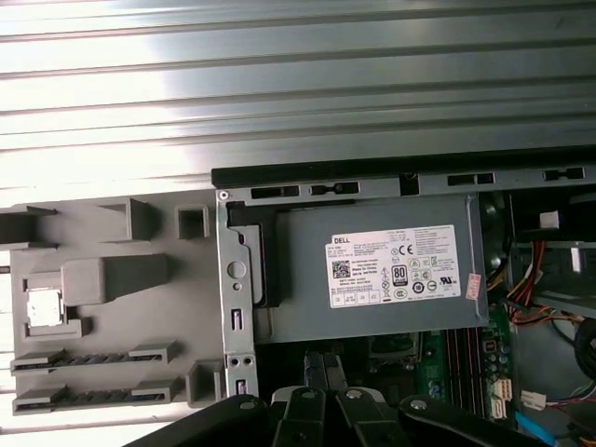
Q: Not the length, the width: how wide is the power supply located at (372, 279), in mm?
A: 86 mm.
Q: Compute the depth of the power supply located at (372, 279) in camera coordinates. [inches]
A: 8.5 in.
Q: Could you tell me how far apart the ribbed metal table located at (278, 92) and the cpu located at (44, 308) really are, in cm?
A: 31.4 cm.
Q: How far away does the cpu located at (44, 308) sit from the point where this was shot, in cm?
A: 35.0 cm.
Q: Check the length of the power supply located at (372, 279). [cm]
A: 15.3 cm.
